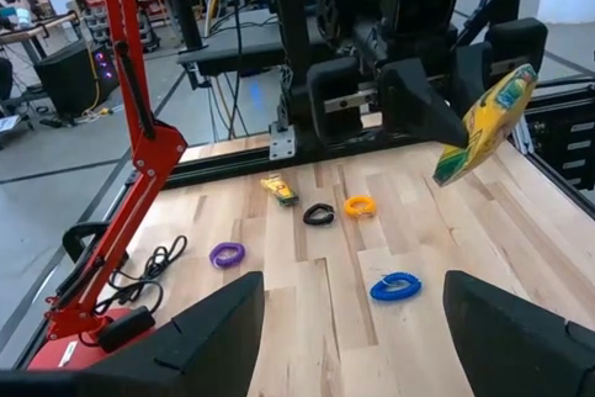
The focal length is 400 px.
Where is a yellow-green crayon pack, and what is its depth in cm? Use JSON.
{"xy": [495, 112], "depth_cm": 22.2}
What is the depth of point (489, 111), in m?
0.227
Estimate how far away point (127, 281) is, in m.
0.577
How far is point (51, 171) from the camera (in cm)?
337.7
